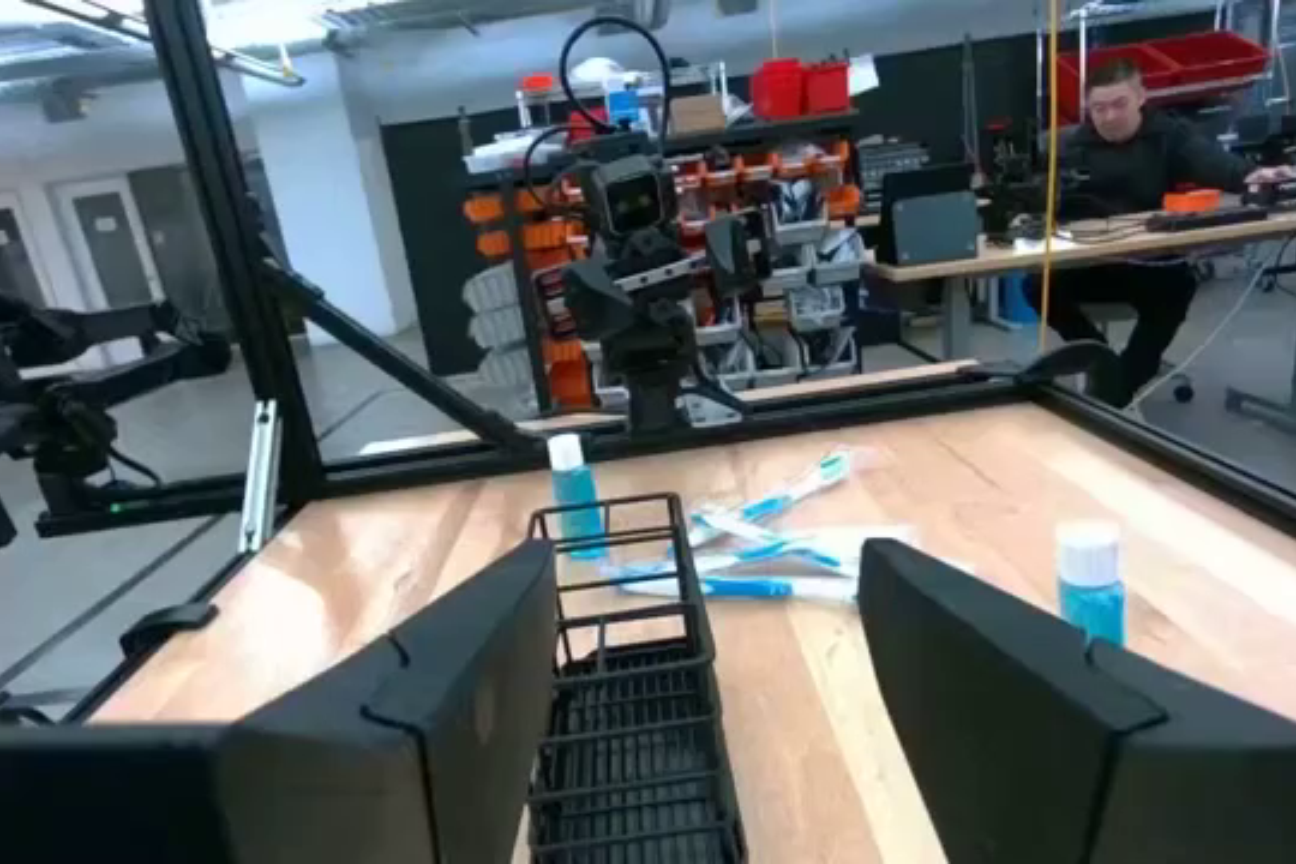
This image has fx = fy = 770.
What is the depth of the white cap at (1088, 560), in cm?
31.3
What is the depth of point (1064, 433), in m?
0.65
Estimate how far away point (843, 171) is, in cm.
221.2
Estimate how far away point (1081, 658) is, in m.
0.07
